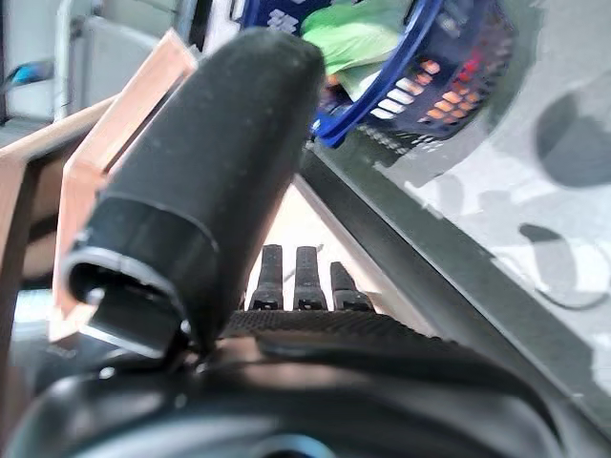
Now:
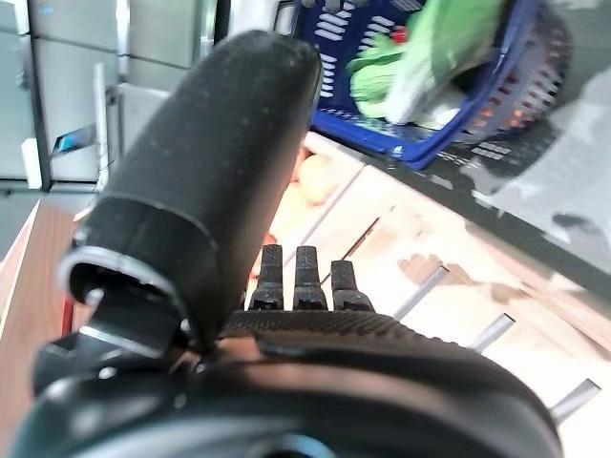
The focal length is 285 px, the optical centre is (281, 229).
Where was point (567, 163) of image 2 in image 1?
[488, 163]
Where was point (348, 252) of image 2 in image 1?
hidden
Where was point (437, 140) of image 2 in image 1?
[346, 117]
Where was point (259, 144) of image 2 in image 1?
on the gripper
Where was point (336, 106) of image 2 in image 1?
hidden
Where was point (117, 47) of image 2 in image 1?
out of view
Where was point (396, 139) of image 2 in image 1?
[317, 113]
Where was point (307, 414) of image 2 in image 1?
on the gripper
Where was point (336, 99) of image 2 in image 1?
hidden
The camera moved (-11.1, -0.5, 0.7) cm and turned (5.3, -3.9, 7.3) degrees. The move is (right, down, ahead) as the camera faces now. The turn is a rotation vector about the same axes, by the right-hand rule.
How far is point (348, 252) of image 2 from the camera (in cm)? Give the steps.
In image 1: hidden, so can't triangulate
Estimated depth ≈ 35.2 cm
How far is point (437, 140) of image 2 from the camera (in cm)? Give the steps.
In image 1: (346, 117)
Lens distortion: small
With the camera's turn undone = (346, 117) rotated by (-5.3, 3.9, -7.3) degrees = (351, 137)
Parallax in x = 351 − 437 = -86 px
Pixels from centre = 351 − 281 = 70 px
Depth = (focal length × move right − pixels from centre × move ahead) ÷ parallax = (285 × (-11.1) − 70 × 0.7) ÷ (-86) = (-3163.5 − 49) ÷ (-86) = -3212.5 ÷ (-86) = 37.4 cm
